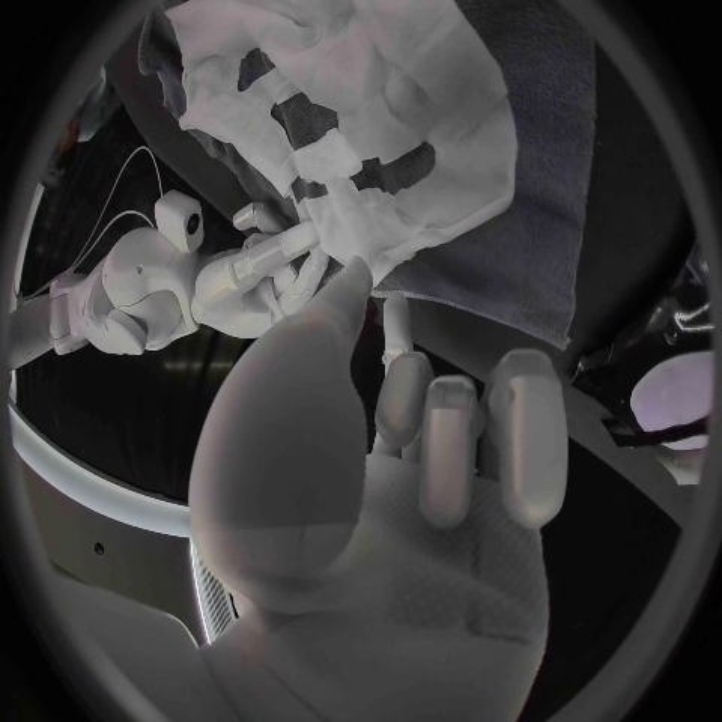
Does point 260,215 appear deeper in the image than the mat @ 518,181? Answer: Yes.
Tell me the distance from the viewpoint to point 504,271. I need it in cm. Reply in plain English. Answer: Relative to the camera, point 504,271 sits at a depth of 9.9 cm.
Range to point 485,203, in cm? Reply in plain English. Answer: Point 485,203 has a depth from the camera of 7.3 cm.
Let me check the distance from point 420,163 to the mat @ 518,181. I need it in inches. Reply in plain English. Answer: The Euclidean distance from point 420,163 to the mat @ 518,181 measures 1.7 in.
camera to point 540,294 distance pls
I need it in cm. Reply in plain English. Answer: From the viewpoint of this photo, point 540,294 is 8.9 cm away.
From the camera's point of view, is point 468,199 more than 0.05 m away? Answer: Yes.
